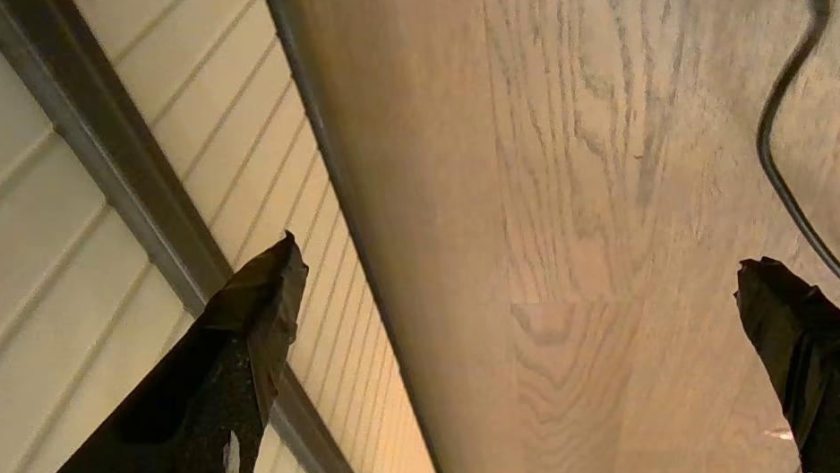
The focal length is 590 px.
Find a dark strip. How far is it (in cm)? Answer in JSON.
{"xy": [174, 232], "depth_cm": 17.6}
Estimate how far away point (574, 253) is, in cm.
51.7
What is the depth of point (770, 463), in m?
0.79
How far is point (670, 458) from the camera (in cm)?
78.9
